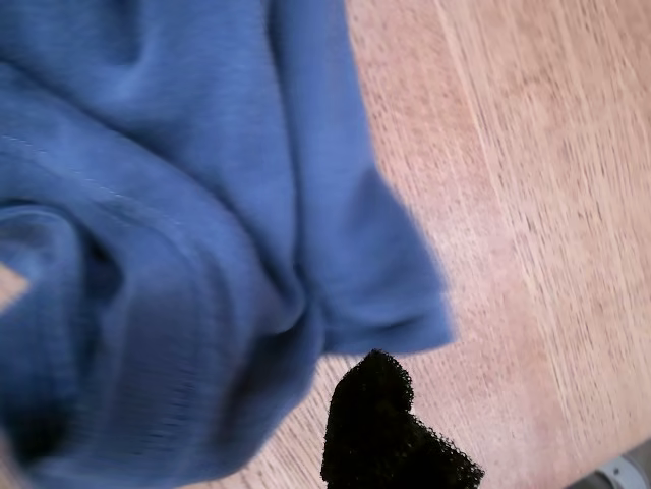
Which has the lower depth value, the surface at [586, 80] or the surface at [543, 439]? Answer: surface at [586, 80]
farther from camera: the surface at [432, 99] than the surface at [555, 334]? Answer: no
the depth at the surface at [539, 296]? [centimeters] Leave out the unit. Answer: 15.4
distance camera the surface at [447, 198]
[centimeters] Leave out the unit. Answer: 13.5
What is the depth value of the surface at [560, 223]? [centimeters] Leave out the unit. Answer: 14.8
